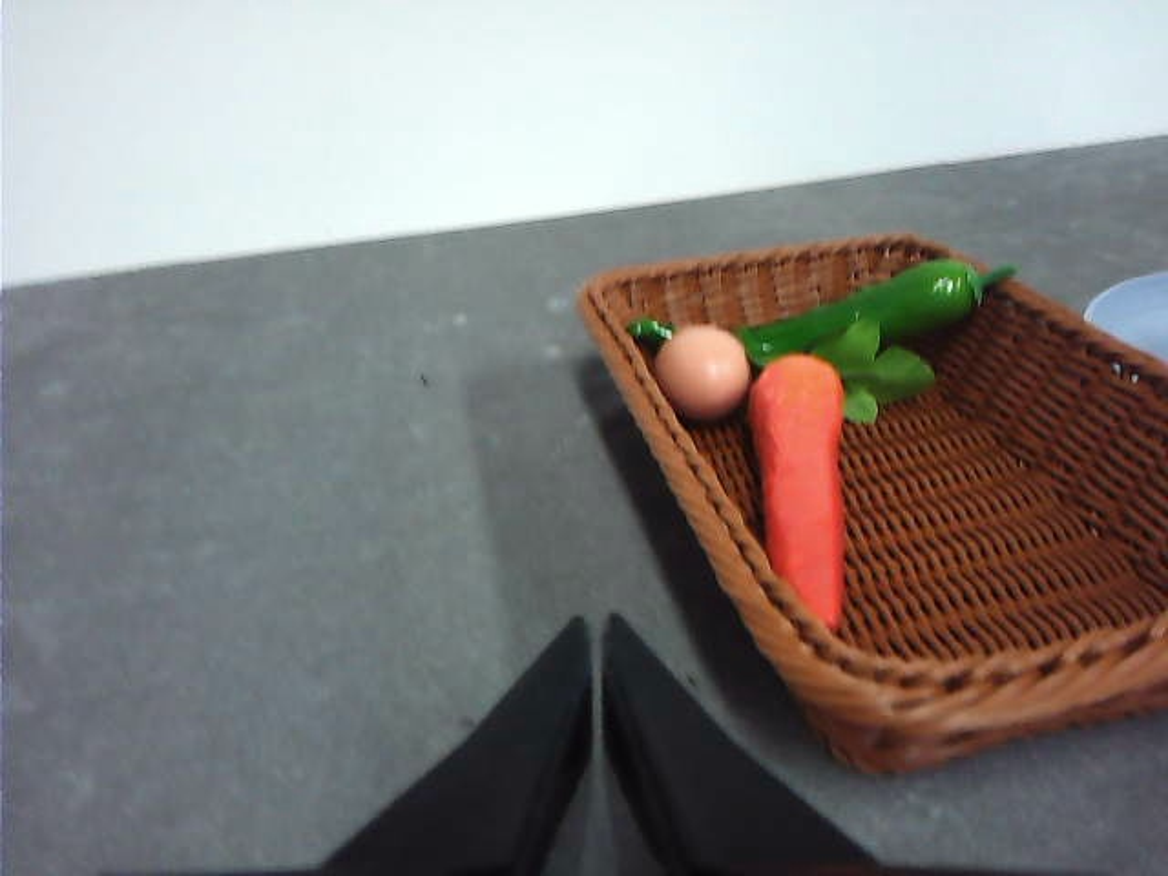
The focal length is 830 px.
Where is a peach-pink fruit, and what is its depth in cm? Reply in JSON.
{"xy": [703, 371], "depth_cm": 36.6}
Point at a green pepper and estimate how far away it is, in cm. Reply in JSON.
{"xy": [876, 311], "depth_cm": 39.1}
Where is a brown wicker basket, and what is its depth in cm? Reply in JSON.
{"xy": [1022, 530], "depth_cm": 31.5}
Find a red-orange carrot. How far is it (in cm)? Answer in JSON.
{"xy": [803, 482], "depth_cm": 29.6}
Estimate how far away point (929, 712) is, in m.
0.183
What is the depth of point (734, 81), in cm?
71.2
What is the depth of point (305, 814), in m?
0.243
